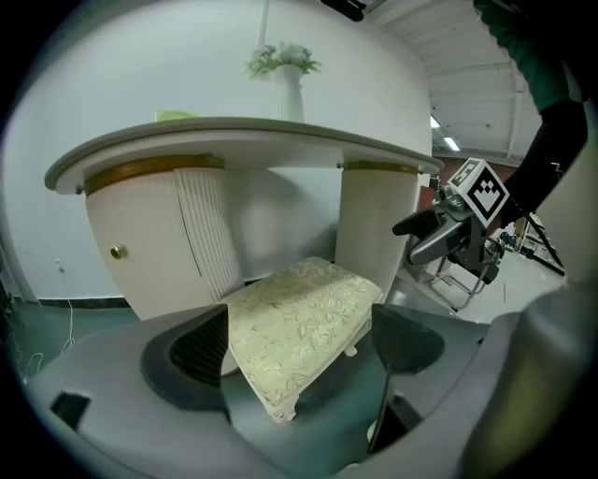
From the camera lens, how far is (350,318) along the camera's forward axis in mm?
246

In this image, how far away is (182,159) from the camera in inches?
7.43

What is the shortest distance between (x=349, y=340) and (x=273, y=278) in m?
0.23

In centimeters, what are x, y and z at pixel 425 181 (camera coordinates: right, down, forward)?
(150.1, -68.3, 131.5)

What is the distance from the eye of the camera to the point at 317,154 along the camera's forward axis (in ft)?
1.03

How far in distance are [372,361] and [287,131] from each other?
82.0cm

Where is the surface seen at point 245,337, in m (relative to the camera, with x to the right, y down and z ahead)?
(-0.097, 0.171, 0.205)

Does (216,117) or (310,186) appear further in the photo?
(310,186)

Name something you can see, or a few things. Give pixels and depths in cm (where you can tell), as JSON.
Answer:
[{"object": "floor", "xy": [327, 412]}, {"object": "vase", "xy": [289, 85]}, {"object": "stool", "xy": [304, 317], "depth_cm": 24.6}, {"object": "table", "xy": [244, 142], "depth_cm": 18.5}]

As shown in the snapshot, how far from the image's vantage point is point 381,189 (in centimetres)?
37.7

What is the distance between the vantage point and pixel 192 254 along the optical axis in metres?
0.25

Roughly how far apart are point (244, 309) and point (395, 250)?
1.595 ft

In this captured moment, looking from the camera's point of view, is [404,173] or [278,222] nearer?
[404,173]

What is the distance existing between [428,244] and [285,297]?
0.907 feet

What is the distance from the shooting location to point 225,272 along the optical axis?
13.58 inches

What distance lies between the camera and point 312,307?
0.884ft

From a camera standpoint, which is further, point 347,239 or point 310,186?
point 310,186

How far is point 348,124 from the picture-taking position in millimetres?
723
